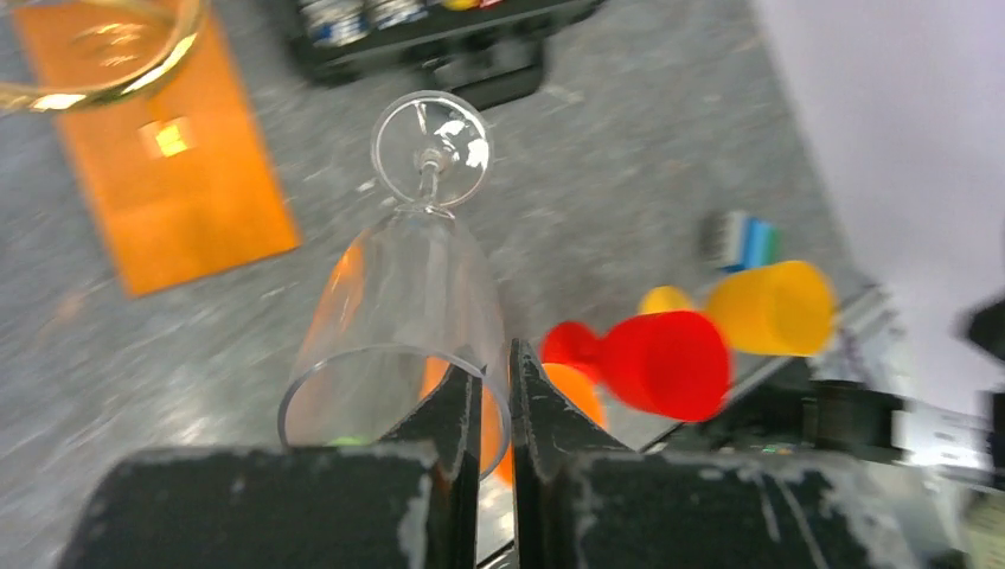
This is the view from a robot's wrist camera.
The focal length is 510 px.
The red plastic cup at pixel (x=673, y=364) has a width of 3.9 inches.
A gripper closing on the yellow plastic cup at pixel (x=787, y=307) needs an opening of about 3.0 inches.
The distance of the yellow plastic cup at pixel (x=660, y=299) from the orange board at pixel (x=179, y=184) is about 18.4 inches.
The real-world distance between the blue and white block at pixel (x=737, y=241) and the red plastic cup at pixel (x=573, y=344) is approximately 9.5 inches.
